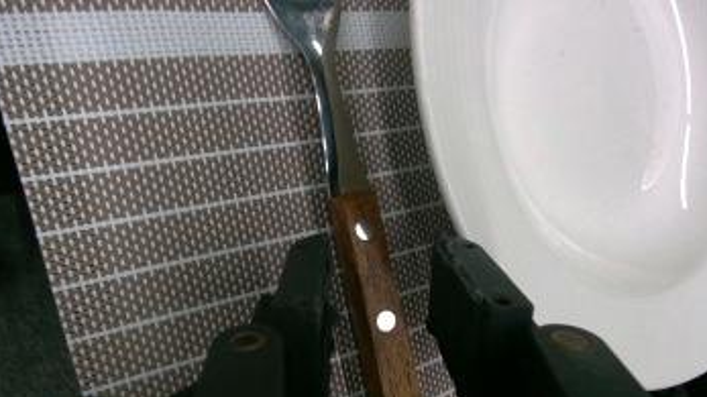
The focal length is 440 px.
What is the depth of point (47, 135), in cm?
9.8
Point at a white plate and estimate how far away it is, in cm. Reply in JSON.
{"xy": [597, 100], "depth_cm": 16.9}
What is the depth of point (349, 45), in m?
0.13
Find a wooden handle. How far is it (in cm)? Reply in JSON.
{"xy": [355, 208], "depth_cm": 12.2}
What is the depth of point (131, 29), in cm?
10.5
